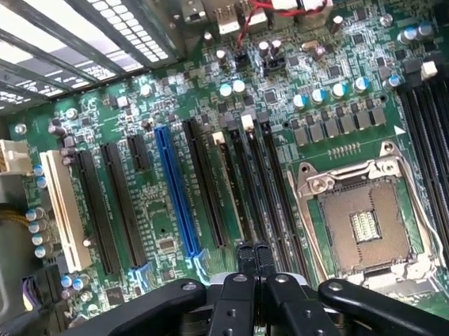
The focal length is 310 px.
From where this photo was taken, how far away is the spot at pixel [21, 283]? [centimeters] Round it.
about 22 cm
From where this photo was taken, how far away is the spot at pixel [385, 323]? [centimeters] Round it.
about 9 cm
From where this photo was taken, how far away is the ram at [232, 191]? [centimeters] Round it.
about 21 cm
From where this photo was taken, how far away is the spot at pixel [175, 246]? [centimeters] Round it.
about 22 cm
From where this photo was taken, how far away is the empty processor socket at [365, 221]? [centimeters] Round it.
about 21 cm
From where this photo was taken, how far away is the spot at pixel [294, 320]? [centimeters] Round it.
about 8 cm
